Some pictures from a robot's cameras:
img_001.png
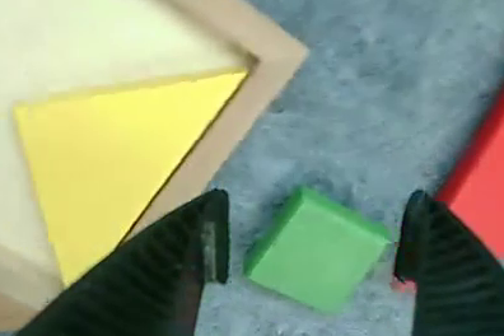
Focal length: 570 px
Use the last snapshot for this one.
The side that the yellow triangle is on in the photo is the left.
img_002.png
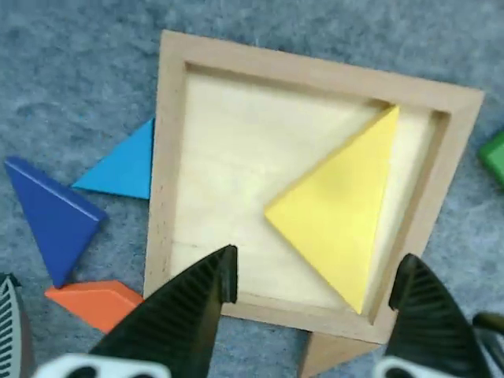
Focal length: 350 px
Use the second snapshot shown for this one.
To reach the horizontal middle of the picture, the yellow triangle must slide left.
